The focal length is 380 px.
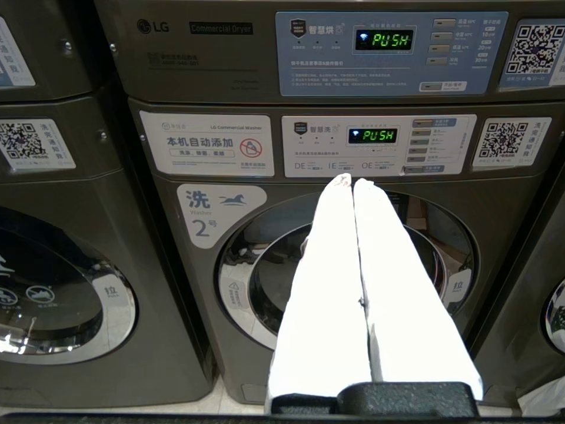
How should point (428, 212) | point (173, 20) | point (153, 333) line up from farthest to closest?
point (153, 333) → point (428, 212) → point (173, 20)

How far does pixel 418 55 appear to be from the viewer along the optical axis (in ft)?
1.564

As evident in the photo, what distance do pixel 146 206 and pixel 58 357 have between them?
0.562 m

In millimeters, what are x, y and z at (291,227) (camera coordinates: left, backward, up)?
(-19, -699, -28)

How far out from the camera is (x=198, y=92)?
1.750ft

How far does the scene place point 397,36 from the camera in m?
0.465

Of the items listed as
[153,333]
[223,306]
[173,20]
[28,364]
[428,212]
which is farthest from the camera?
[28,364]

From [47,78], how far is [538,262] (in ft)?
2.949

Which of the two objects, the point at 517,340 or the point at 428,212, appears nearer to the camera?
the point at 428,212

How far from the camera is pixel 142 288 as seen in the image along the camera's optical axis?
853mm

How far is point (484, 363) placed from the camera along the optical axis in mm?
993

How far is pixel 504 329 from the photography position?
89.1 centimetres

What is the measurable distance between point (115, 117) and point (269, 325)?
1.759 ft

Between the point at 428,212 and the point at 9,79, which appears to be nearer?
the point at 9,79

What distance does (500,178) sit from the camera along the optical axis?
1.989 feet

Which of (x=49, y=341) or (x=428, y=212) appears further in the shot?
(x=49, y=341)

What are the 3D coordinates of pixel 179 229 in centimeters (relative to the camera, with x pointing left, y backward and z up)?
(18.2, -71.4, -3.2)

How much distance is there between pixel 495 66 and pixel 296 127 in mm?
278

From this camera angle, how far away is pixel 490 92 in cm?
50.8

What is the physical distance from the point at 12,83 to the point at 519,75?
681mm

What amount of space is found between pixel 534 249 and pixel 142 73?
756mm

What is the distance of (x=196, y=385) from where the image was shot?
3.825ft

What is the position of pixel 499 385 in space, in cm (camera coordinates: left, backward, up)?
(-62.1, -103.9, -49.6)
